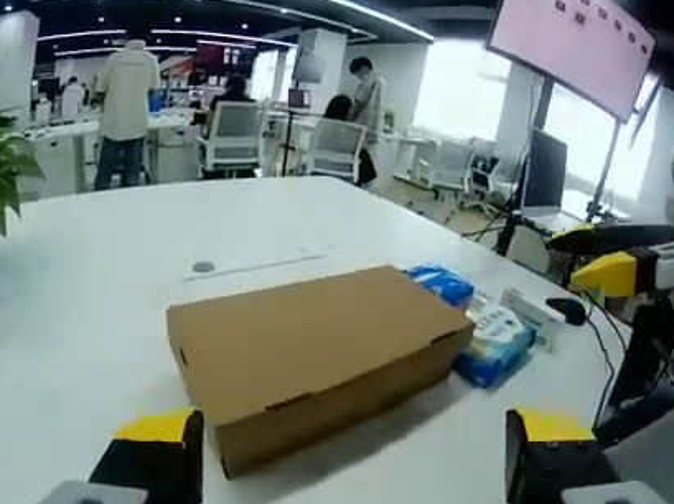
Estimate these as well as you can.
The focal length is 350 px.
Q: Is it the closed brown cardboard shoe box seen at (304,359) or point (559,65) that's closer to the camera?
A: The closed brown cardboard shoe box seen at (304,359)
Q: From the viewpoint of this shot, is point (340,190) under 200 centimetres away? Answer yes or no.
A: Yes
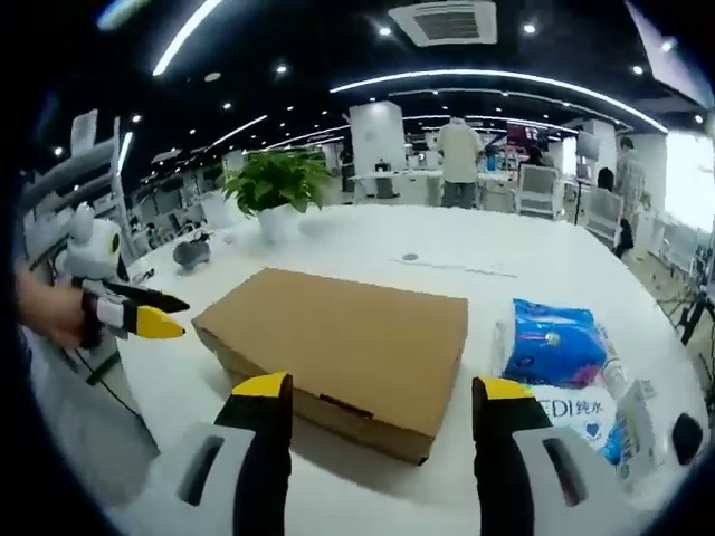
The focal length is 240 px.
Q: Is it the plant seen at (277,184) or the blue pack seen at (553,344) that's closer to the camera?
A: The blue pack
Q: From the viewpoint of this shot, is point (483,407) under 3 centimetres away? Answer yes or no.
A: No
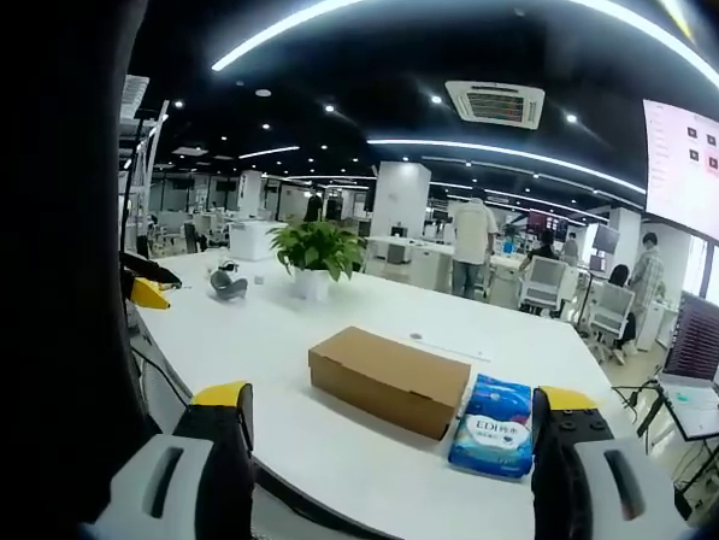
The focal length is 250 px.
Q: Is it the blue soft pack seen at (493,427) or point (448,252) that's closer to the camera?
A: The blue soft pack seen at (493,427)
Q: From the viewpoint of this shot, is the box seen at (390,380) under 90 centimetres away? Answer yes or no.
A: Yes
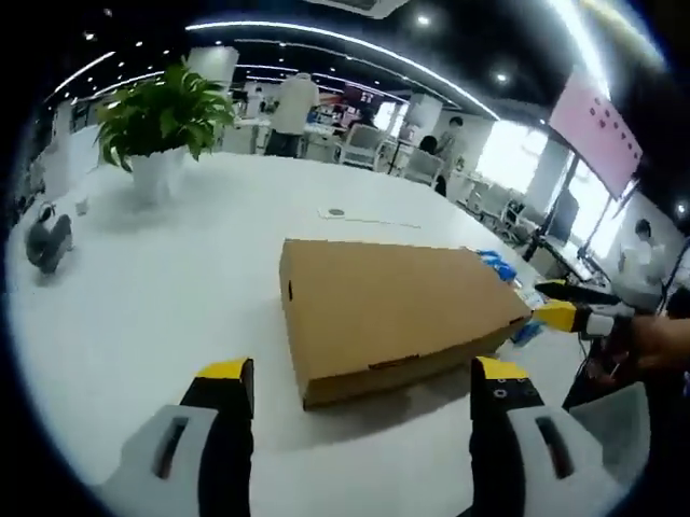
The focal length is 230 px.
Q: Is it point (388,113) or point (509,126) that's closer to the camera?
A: Point (509,126)
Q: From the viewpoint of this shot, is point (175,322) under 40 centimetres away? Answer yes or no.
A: Yes
